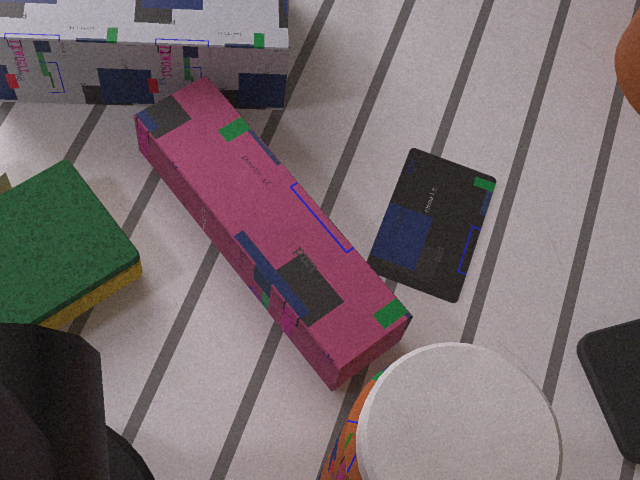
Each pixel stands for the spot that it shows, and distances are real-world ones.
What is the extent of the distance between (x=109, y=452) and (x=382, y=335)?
0.137 meters

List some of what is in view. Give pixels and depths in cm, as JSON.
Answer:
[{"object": "card", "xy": [432, 225], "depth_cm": 49.6}]

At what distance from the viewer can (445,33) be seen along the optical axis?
1.836ft

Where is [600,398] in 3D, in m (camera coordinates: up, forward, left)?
(-0.082, 0.455, -0.145)

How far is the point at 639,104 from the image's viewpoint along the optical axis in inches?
21.34

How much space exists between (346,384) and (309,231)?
3.18 inches

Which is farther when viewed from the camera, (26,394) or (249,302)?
(249,302)

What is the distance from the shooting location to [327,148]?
513mm

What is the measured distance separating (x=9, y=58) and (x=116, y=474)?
0.229 metres

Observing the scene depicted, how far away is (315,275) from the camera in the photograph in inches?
17.16

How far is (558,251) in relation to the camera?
498 mm

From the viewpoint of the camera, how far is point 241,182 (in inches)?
17.91

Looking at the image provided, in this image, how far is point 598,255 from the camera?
0.499 metres

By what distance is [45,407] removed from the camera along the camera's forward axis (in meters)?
0.279

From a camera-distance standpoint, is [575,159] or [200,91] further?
[575,159]

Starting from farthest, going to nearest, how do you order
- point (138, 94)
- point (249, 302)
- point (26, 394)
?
point (138, 94) → point (249, 302) → point (26, 394)

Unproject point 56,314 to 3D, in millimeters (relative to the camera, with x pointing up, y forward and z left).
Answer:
(-37, 434, 130)

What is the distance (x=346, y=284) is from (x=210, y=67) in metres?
0.145
